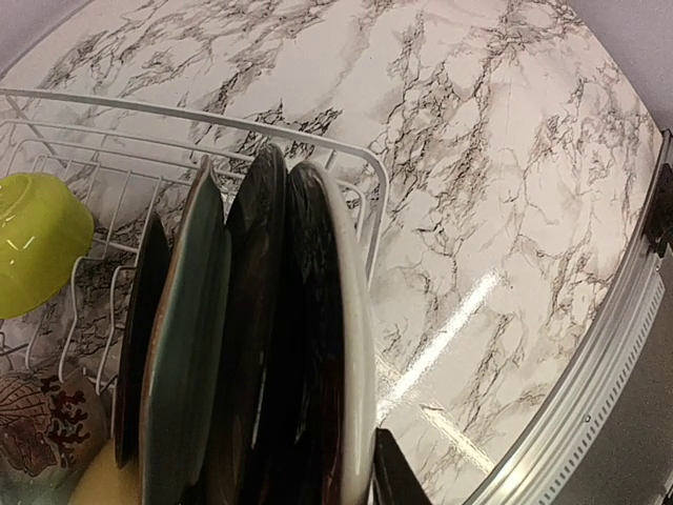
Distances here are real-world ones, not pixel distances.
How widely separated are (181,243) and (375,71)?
310mm

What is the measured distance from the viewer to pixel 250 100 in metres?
0.30

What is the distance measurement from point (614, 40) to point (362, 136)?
1.918 feet

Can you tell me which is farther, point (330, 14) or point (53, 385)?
point (330, 14)

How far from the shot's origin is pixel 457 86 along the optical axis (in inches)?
13.95

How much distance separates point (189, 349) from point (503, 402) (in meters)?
0.34

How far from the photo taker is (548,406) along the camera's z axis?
0.34 m

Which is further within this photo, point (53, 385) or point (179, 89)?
point (179, 89)

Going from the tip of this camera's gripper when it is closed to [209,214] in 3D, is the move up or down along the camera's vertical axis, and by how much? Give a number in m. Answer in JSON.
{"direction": "up", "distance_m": 0.069}

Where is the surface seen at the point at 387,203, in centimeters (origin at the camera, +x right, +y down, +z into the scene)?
(4.0, -5.1, 31.7)

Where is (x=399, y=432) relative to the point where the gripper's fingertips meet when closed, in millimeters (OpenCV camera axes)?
(50, 107, 207)

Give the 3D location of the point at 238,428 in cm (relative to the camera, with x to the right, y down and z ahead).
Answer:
(-3.1, 5.0, 9.4)

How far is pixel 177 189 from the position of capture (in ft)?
0.91

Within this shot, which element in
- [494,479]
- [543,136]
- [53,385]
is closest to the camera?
[53,385]

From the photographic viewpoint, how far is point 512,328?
1.107 feet

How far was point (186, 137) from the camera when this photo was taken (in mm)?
283

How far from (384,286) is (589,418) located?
13.33 inches

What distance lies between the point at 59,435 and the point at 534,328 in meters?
0.43

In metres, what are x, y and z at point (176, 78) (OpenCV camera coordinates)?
(-0.160, -0.174, 0.284)

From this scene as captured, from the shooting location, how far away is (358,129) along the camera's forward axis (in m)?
0.32

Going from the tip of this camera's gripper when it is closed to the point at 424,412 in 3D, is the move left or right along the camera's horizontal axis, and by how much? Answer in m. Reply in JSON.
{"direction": "right", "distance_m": 0.075}

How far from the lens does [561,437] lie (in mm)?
343

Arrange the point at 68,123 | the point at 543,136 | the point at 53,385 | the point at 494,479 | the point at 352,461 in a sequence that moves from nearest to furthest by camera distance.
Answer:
the point at 352,461
the point at 53,385
the point at 68,123
the point at 494,479
the point at 543,136

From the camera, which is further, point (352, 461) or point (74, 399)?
point (74, 399)

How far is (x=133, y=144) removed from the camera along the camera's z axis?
27.0 cm

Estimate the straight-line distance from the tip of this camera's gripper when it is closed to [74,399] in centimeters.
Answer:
21.9

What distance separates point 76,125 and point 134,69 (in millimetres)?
79
